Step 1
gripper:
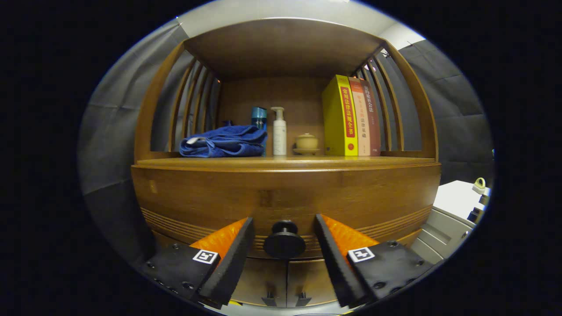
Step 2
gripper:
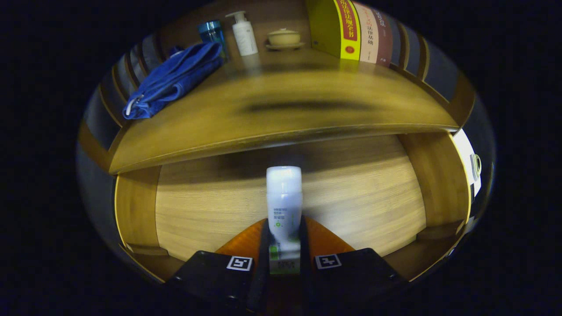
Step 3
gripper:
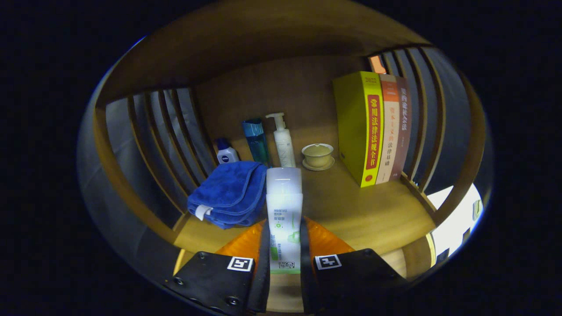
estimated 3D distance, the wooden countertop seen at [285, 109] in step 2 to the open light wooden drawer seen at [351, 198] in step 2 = 144 millimetres
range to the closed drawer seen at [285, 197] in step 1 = 145 millimetres
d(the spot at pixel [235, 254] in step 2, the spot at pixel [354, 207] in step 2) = 151 millimetres
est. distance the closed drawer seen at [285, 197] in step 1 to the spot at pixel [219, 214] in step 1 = 82 millimetres
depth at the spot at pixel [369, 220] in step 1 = 151 millimetres
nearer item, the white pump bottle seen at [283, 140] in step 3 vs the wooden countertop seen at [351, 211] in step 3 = the wooden countertop
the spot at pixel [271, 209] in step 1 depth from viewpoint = 146 millimetres
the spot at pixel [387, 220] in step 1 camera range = 152 millimetres
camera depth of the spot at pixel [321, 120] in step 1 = 570 millimetres
